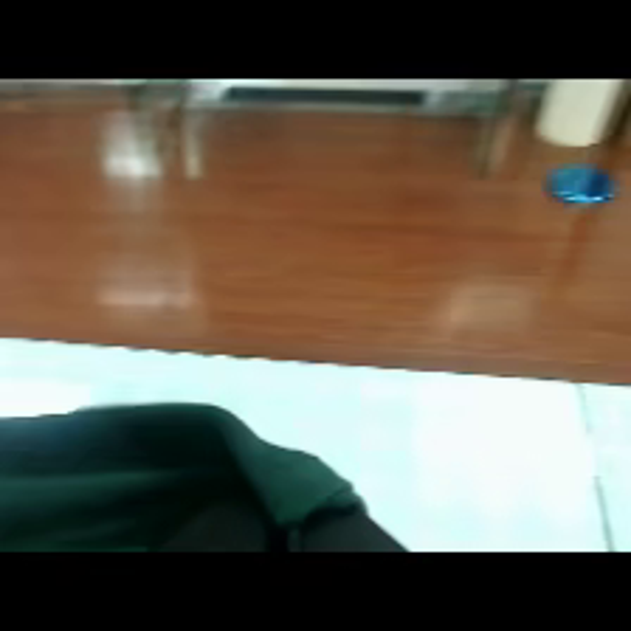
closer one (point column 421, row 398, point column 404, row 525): Point column 404, row 525.
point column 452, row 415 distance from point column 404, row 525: 17.9 cm.
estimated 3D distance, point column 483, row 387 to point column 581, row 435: 13.5 cm.
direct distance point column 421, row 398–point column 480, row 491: 15.2 cm.
